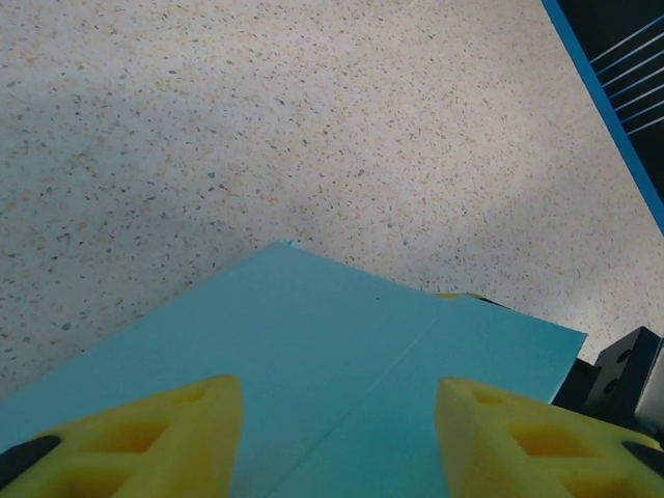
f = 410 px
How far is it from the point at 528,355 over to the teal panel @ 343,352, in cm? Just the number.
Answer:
6.2
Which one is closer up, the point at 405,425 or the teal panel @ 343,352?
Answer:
point at 405,425
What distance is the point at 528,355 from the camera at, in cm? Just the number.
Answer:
13.4
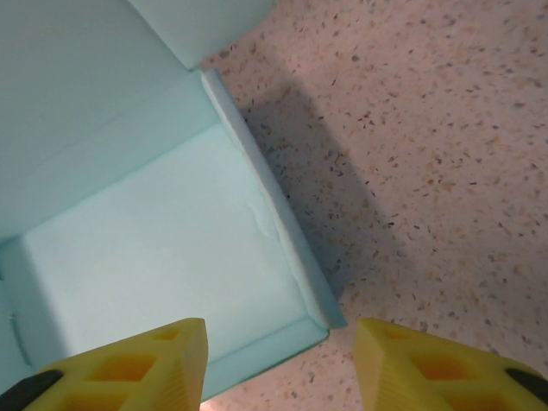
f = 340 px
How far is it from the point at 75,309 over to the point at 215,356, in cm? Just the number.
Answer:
7.4
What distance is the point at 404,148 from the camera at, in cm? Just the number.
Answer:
14.7
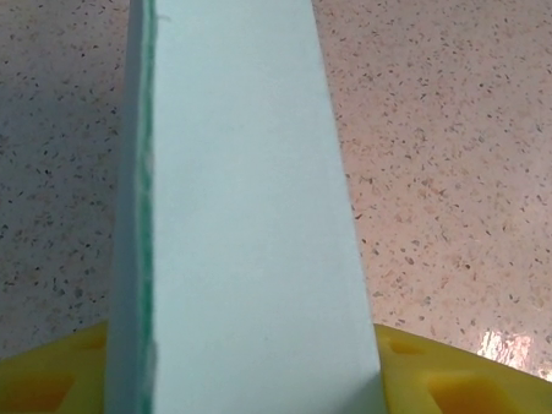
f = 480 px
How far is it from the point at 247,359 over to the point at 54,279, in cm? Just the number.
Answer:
15.8
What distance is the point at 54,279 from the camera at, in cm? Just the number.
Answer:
19.7
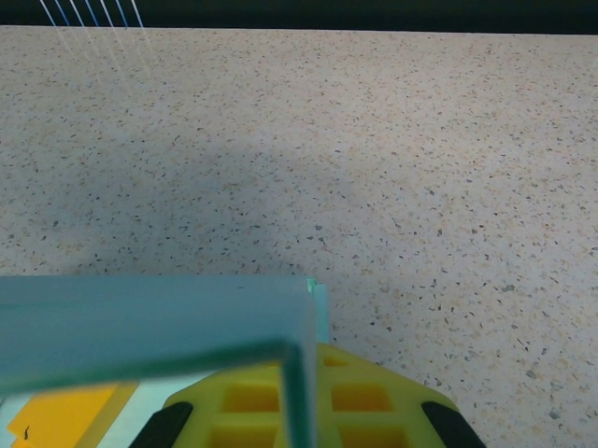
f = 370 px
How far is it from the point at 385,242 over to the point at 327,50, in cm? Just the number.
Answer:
22.5
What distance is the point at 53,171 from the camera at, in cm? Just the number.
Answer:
26.5
